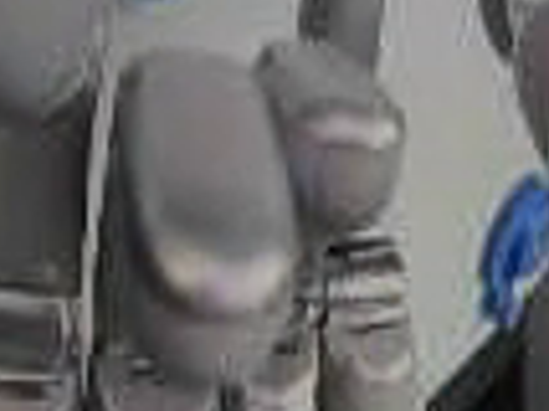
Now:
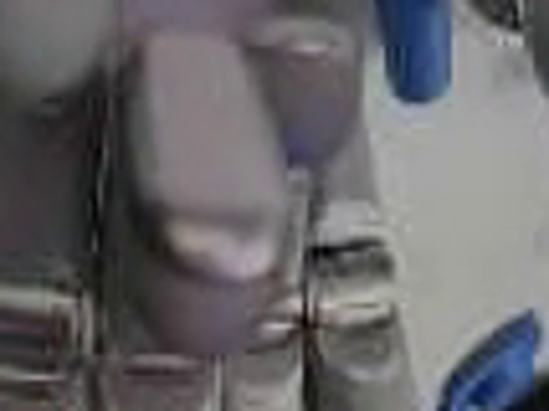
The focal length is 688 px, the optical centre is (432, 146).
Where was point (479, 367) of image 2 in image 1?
[506, 229]
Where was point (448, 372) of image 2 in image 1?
[473, 250]
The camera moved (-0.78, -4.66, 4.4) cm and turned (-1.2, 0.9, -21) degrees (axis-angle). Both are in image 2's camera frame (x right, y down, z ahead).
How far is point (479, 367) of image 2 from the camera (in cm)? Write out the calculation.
Same point in image 1: (506, 229)
Lens distortion: too large to triangulate
Depth by eye: about 32.8 cm
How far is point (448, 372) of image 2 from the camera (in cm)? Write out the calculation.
Same point in image 1: (473, 250)
Lens distortion: too large to triangulate
Depth by eye: about 33.0 cm
